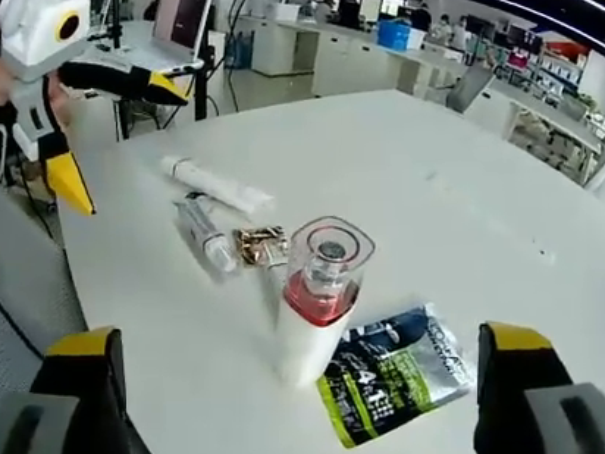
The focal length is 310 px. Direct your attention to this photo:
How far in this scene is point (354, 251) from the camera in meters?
0.16

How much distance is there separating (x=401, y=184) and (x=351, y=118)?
0.30 meters

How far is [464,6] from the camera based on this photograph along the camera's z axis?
154.81 inches

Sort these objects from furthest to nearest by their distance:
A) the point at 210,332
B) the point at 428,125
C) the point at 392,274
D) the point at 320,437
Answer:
the point at 428,125 > the point at 392,274 > the point at 210,332 > the point at 320,437

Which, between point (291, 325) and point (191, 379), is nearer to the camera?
point (291, 325)

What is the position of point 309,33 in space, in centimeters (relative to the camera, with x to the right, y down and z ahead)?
(8.5, -237.2, 326.8)

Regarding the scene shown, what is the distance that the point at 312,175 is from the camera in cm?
51.9

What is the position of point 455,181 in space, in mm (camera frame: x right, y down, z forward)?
(314, -87, 573)

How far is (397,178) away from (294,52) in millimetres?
3553

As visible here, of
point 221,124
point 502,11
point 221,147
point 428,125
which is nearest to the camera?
point 221,147

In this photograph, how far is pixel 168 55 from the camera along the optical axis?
1.955 ft

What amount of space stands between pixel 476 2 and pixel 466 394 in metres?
6.26

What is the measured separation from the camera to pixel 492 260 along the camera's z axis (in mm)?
403

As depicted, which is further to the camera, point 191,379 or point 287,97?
point 287,97

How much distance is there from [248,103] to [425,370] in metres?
2.77

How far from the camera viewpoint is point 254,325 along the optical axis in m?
0.29

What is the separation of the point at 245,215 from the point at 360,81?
8.689ft

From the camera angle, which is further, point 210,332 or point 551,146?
point 551,146

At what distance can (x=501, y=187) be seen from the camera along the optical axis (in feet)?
1.94

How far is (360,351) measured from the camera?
28.0 cm

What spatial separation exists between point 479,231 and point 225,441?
1.528 feet

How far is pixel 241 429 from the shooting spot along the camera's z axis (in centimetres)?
21.2

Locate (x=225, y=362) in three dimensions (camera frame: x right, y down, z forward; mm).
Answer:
(-69, 125, 259)
